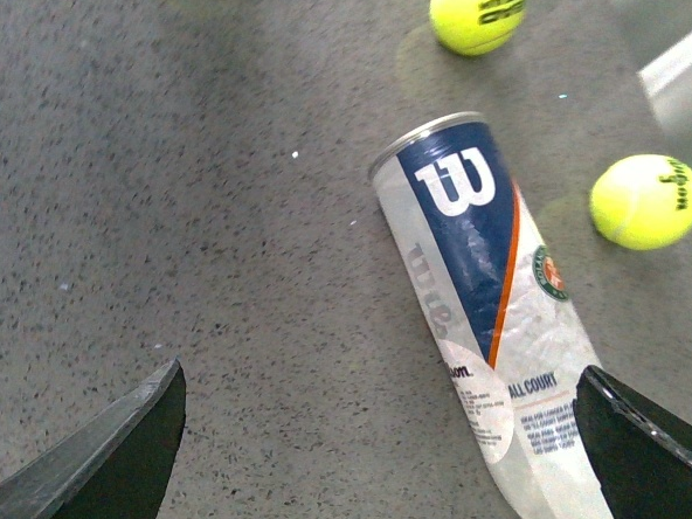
As the crow flies, the can seen at 488,291 to the spot at 545,34 is 12.7 in.
As the crow flies, the spot at 178,156 to the spot at 277,471 is 7.0 in.
As the crow flies, the spot at 46,115 to the spot at 355,187 is 7.0 in.
As the crow flies, the spot at 383,310 to the spot at 21,296 is 7.4 in.
